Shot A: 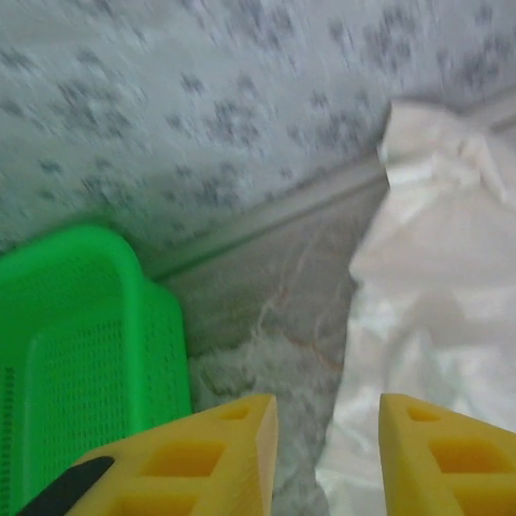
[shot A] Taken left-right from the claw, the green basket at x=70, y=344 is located 10.1 inches to the left.
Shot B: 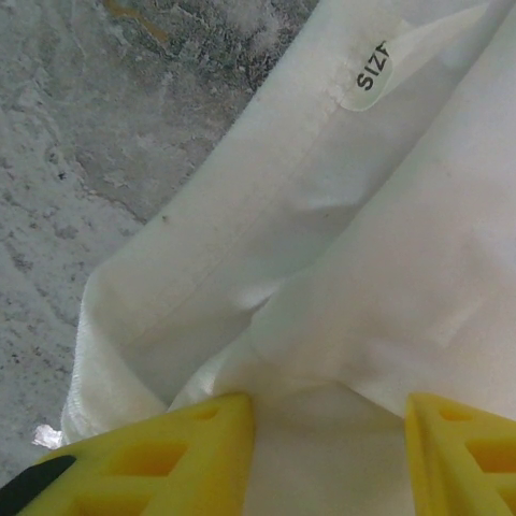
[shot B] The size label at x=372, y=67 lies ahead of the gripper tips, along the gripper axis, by 1.3 inches.
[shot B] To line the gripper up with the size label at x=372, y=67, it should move 0.4 inches to the right and 2.7 inches up.
